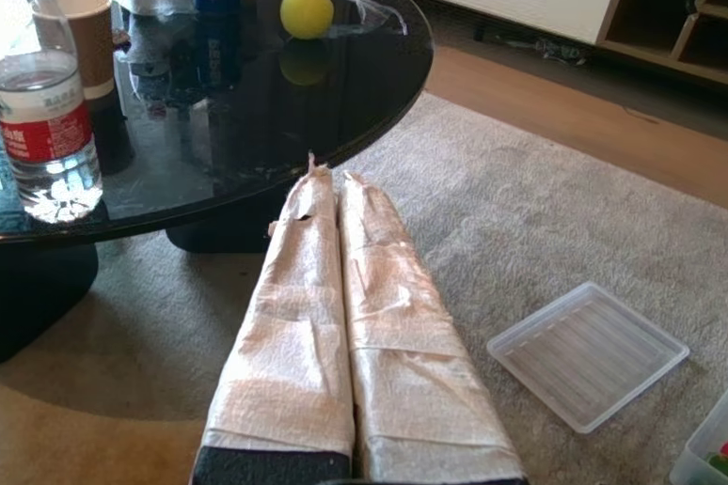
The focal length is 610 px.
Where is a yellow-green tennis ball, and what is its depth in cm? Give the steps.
Position in the image: (307, 7)
Edges: (280, 11), (333, 11)
Apparent size = 333 - 280 = 53 px
Real size ~ 6.5 cm
Distance = focal length * real size / apparent size = 610 * 6.5 / 53 = 74.8 cm
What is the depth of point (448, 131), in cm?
146.5
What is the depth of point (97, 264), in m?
1.036
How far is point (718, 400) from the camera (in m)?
0.891
